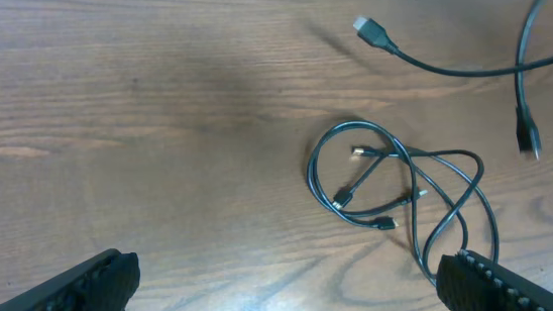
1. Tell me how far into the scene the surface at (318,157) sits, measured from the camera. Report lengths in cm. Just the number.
43.5
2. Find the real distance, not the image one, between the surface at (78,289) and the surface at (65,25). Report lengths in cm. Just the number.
46.9
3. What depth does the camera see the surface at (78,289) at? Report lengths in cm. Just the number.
7.4
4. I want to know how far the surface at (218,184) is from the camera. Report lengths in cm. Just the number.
40.1
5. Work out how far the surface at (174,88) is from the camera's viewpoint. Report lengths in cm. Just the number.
43.0
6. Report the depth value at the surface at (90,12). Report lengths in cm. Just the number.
44.4
